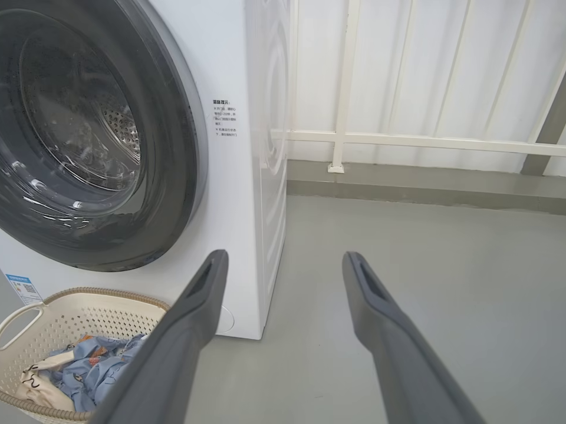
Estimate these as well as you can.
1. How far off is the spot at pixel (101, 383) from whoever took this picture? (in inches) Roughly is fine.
Around 18 inches.
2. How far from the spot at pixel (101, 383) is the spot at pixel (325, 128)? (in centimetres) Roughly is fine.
Around 105 centimetres.
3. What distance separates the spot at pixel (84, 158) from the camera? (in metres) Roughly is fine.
Around 0.49 metres.
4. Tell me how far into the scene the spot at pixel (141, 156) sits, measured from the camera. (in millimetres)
Around 393 millimetres.
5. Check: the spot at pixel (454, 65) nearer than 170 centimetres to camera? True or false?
True.
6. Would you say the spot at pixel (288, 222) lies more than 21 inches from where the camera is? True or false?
True.
